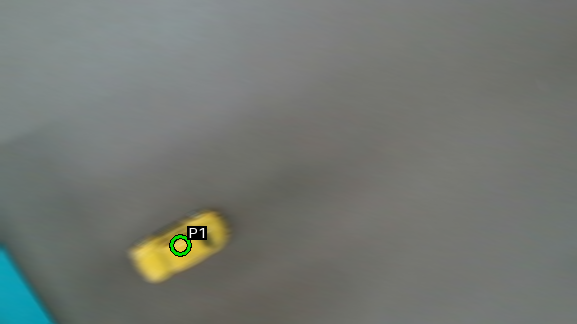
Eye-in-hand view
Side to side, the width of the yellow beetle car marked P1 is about 47mm.
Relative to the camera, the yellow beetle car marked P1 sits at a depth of 499mm.
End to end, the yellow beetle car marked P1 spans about 113mm.
